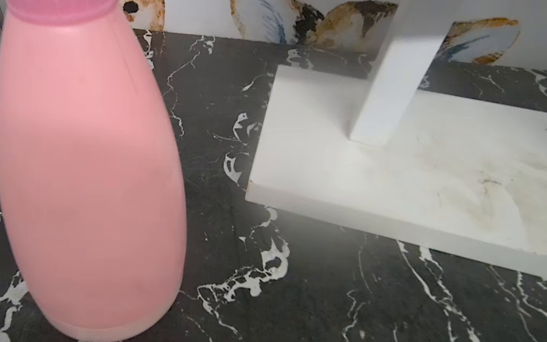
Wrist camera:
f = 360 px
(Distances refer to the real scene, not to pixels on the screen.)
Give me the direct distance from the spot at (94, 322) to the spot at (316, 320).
4.4in
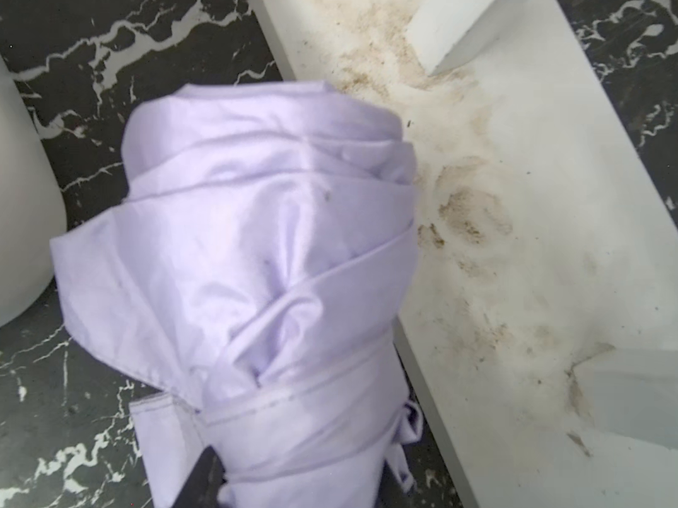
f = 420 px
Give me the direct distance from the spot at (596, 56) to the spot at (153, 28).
9.5in
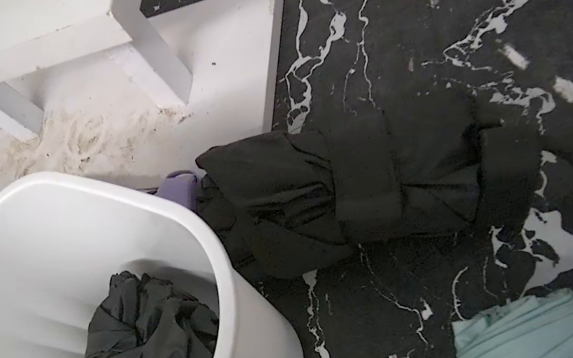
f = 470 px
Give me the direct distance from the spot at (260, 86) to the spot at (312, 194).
4.9in
